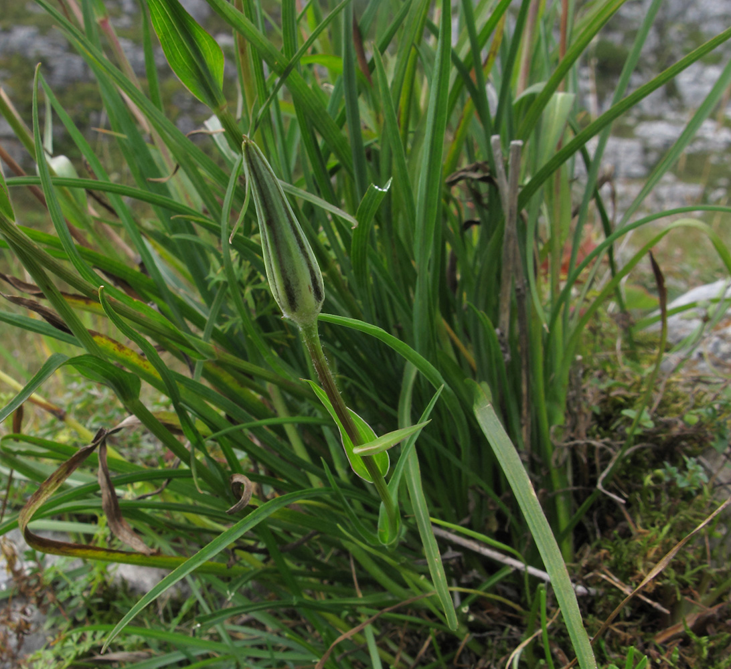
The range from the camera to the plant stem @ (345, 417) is 15.7 centimeters.
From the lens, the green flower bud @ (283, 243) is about 13.6 centimeters away.
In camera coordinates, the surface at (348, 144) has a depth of 23.5 centimeters.
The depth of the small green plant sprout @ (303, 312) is 14.2 centimeters.
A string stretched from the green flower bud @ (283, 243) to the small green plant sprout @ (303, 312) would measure 1.4 centimeters.
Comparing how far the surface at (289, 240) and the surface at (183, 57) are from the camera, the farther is the surface at (183, 57).
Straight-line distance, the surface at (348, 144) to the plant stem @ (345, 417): 11.1 centimeters.
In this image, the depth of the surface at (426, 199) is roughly 20.8 centimeters.
